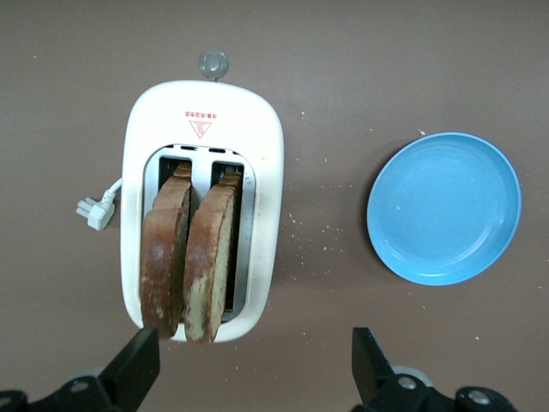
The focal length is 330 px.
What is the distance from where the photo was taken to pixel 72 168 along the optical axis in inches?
16.09

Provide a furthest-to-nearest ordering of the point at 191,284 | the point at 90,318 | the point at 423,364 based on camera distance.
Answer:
the point at 423,364
the point at 90,318
the point at 191,284

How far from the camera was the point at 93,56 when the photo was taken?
386 mm

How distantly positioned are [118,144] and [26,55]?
140 mm

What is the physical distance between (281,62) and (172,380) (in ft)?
1.493

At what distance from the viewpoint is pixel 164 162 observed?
0.882ft

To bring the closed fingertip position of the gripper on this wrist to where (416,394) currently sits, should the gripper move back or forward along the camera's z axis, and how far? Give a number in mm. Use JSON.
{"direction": "back", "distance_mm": 66}

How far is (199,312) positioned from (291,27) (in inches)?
13.44

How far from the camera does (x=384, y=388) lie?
103 mm

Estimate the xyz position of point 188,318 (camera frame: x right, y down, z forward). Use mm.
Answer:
(-56, 68, 207)

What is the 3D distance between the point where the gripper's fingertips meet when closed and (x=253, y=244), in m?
0.113

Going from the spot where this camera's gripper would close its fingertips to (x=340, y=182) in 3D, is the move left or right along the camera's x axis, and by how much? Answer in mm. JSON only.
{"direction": "right", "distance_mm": 92}

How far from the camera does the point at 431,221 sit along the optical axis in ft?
1.438

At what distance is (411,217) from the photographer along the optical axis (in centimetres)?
43.6

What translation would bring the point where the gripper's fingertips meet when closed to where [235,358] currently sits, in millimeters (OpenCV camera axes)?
(-49, 149, 306)

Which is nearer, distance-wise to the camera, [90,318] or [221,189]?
[221,189]

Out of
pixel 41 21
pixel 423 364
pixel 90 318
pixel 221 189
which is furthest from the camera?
pixel 423 364

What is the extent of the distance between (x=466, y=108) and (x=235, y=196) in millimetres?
332

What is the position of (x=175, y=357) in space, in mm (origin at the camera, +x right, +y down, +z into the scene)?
(-144, 208, 465)

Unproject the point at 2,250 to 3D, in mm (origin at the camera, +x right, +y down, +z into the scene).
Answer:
(-354, 52, 423)

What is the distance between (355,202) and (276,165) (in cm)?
20.0

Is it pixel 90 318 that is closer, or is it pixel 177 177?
pixel 177 177

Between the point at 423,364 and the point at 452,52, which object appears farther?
the point at 423,364

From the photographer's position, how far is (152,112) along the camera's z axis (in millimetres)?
249

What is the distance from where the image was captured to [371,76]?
407 mm

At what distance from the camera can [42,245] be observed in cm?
42.5

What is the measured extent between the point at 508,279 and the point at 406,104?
0.952 ft
